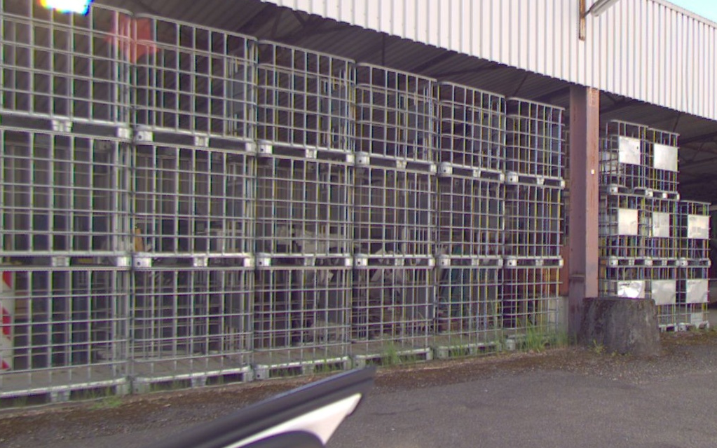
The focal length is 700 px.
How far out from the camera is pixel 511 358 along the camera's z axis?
8.84 metres

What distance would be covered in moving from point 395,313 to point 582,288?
312 centimetres

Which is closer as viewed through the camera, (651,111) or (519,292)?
(519,292)

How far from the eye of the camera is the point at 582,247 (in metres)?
10.6

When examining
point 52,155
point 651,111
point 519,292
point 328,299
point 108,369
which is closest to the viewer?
point 52,155

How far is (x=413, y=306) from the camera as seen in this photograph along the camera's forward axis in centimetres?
913

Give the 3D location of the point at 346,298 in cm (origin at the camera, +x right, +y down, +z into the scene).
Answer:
(-12, 84, 816)

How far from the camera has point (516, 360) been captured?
8742mm

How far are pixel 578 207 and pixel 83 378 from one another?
7.38 metres

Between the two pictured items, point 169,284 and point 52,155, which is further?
point 169,284

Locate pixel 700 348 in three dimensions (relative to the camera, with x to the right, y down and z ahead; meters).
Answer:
(5.06, 1.76, 9.70)

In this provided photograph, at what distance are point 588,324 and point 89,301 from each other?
261 inches

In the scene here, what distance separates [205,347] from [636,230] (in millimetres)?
6965

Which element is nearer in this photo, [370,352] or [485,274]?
[370,352]

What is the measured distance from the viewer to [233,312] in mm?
7830

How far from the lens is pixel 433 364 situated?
27.9 ft

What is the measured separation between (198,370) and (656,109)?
15.6 meters

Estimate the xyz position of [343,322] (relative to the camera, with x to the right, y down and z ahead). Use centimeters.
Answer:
(-18, 131, 963)

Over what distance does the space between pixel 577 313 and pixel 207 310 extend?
5.65 meters

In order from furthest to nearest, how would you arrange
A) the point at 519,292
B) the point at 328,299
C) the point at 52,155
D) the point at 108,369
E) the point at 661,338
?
the point at 519,292 > the point at 661,338 > the point at 328,299 > the point at 108,369 > the point at 52,155

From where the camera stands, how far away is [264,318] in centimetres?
852

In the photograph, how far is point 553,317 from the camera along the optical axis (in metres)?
10.5

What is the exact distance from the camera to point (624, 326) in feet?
30.9
